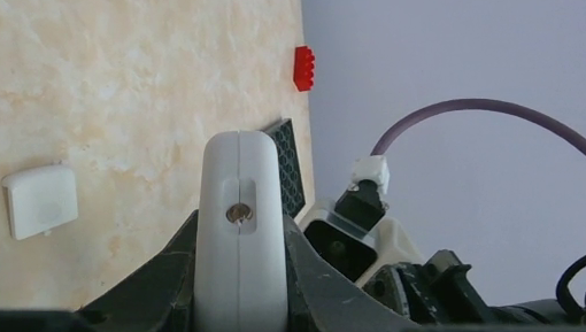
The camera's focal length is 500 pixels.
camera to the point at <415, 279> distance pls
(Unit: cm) 23.5
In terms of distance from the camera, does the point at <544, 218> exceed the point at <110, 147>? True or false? true
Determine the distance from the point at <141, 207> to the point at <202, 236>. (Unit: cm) 29.4
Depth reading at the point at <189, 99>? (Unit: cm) 45.0
